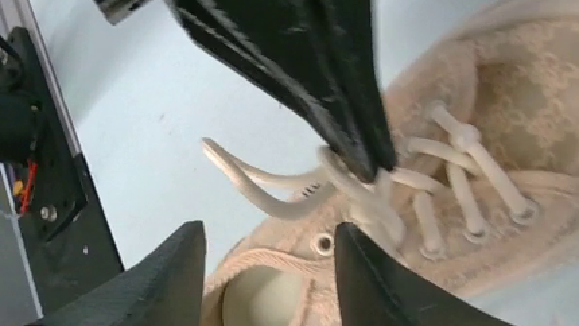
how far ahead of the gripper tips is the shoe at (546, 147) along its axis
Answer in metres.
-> 0.04 m
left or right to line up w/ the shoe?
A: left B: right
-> B: right
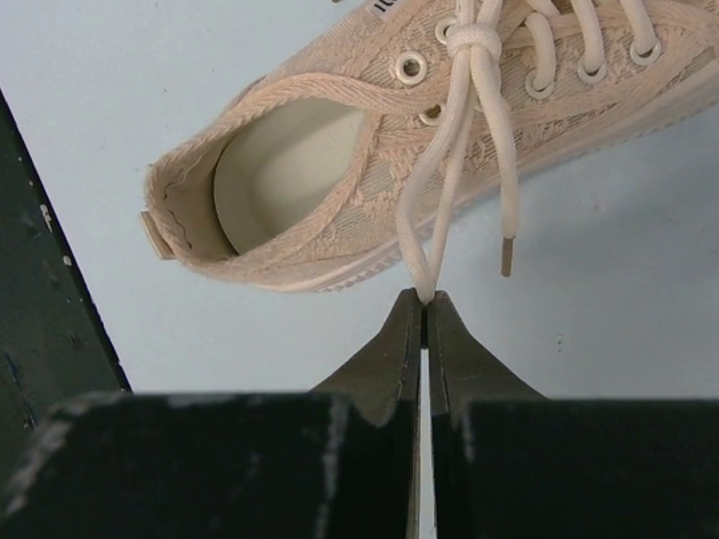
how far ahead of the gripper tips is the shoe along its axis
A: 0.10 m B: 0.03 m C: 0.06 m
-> C: 0.06 m
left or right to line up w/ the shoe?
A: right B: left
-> A: right
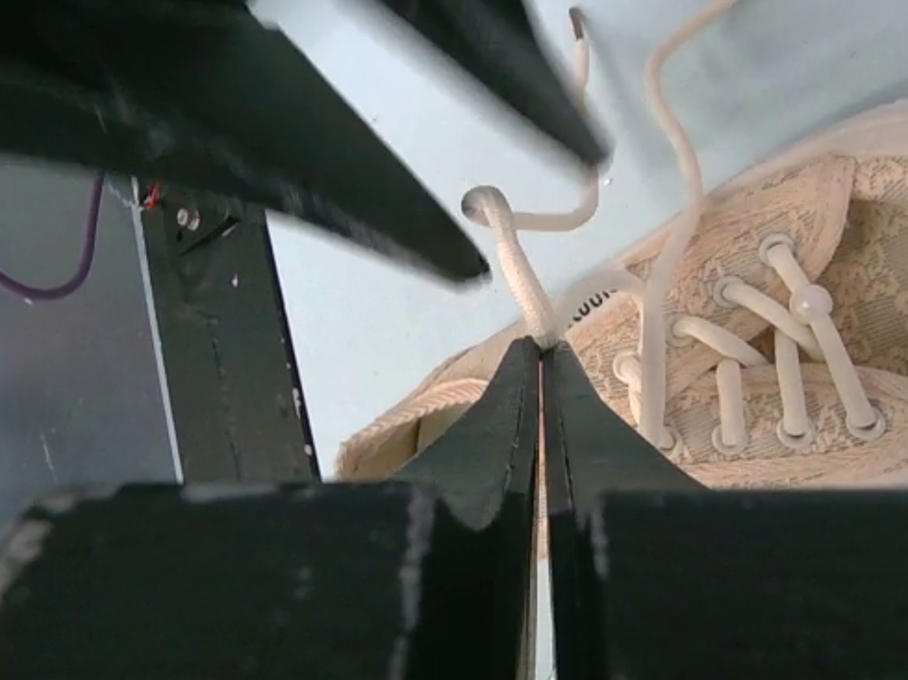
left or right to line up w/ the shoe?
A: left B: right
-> B: right
